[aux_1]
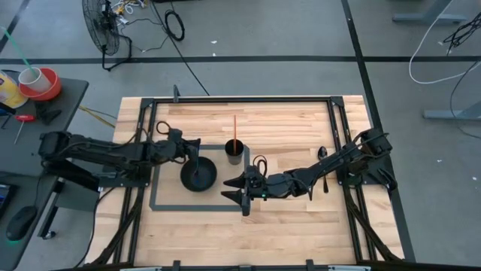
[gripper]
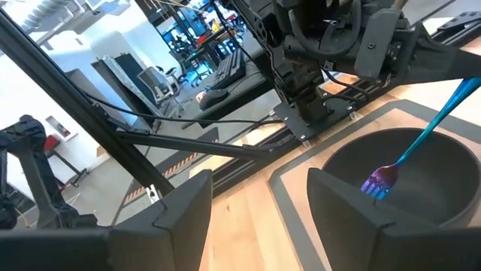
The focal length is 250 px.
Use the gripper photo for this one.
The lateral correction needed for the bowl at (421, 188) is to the right.
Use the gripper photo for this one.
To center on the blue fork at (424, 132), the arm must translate right.
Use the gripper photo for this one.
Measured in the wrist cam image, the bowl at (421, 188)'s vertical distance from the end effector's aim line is 9.8 centimetres down.
